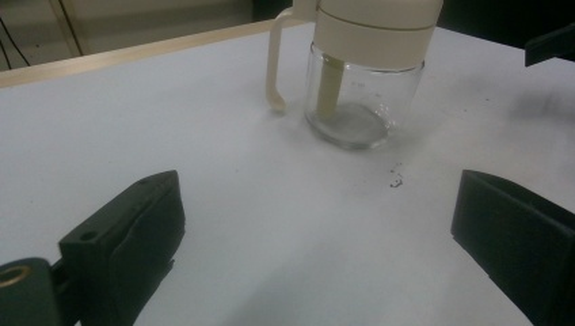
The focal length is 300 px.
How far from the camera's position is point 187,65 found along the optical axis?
0.33 metres

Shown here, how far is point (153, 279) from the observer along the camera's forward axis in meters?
0.07

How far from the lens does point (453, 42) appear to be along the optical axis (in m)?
0.46

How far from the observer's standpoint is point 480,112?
0.30 meters

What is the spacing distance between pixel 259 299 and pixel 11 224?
145 millimetres

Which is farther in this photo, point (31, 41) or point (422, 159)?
point (31, 41)

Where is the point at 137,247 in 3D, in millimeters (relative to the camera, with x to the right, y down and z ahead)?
(-35, 20, 68)

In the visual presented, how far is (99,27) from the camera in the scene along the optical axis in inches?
47.35

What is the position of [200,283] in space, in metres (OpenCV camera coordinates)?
(-0.044, 0.060, 0.147)

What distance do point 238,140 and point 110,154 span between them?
0.302 ft

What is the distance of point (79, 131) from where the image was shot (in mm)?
229

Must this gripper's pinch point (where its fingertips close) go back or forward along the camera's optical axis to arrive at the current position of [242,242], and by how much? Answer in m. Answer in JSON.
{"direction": "forward", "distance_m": 0.053}

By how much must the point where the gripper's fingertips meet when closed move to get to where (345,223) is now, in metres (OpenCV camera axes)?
(0.026, 0.030, 0.068)

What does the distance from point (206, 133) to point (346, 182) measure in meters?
0.12

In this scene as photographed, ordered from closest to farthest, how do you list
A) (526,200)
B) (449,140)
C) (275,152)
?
(526,200)
(275,152)
(449,140)

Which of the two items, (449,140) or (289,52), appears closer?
(449,140)

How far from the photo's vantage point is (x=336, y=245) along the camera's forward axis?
0.17m

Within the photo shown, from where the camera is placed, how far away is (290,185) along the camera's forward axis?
202 millimetres

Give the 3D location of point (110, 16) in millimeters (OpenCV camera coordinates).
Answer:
(-735, -606, 1211)

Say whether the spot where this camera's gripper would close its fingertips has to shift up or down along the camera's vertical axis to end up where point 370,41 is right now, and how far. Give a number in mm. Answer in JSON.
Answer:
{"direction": "up", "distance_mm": 82}

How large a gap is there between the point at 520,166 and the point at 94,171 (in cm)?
32.2

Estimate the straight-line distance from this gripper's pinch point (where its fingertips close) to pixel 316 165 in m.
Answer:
0.11

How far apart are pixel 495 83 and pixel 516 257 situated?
0.38 metres

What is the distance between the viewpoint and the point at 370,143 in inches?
9.42

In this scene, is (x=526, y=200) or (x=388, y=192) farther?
(x=388, y=192)

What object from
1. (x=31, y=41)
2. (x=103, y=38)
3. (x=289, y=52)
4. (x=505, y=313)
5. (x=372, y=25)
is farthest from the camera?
(x=103, y=38)

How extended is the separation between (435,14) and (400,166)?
0.10m
